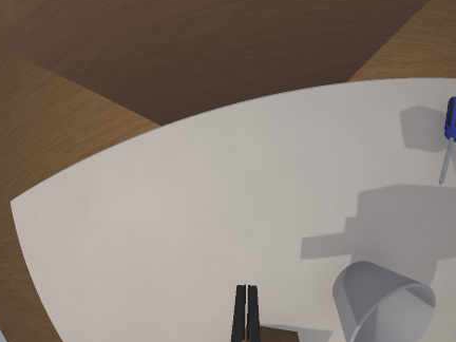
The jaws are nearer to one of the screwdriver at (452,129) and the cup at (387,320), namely the cup.
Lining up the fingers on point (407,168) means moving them one hundred sixty-eight millimetres right and eighty-four millimetres up.
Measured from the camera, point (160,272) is two hundred nine millimetres away.
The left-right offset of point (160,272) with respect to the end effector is eighty-nine millimetres left.
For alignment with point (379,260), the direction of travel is right.
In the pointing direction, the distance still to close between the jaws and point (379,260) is seventy-three millimetres.
